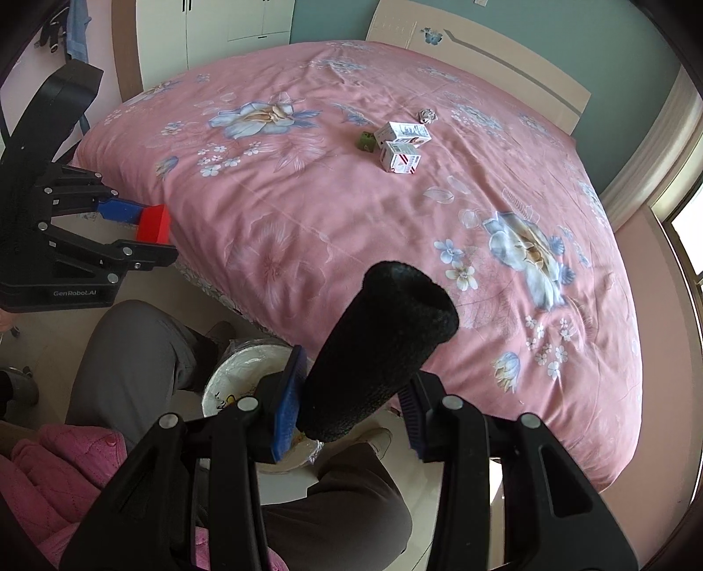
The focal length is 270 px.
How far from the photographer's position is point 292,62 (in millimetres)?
780

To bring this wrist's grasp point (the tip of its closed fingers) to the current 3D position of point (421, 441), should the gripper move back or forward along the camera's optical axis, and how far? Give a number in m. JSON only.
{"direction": "back", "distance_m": 0.062}

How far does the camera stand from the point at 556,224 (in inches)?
18.75

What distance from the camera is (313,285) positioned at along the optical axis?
0.323 m

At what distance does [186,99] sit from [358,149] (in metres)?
0.537

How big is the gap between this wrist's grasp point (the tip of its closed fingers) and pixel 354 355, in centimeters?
5.4

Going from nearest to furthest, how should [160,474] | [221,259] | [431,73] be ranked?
[160,474], [221,259], [431,73]

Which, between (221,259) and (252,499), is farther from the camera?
(221,259)

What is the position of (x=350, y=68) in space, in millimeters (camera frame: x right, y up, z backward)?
(8, 880, -821)

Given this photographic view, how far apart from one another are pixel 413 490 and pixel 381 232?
2.448ft

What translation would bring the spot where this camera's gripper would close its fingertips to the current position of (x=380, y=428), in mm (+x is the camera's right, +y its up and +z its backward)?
(89, -360, -556)

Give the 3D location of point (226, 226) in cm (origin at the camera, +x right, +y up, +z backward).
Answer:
(-16.9, 8.4, -33.9)

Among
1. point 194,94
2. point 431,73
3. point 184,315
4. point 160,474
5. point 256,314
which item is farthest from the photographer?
point 431,73

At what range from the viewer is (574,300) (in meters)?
0.376

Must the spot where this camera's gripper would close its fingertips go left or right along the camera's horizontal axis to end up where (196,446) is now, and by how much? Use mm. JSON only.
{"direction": "left", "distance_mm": 46}

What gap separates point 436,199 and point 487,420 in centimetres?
40.5

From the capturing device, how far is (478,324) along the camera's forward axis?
306 millimetres

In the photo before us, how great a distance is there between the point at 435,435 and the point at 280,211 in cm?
32.9

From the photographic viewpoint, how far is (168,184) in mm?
346

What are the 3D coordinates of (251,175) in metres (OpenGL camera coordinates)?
(-0.146, 0.168, -0.362)

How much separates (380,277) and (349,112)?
0.618m

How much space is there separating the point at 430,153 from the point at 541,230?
28.7 centimetres

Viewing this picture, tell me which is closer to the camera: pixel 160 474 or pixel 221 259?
pixel 160 474

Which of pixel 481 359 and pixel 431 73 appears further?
pixel 431 73

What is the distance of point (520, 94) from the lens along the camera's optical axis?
1.290 metres

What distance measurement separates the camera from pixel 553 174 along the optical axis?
26.36 inches

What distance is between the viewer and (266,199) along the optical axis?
0.344 meters
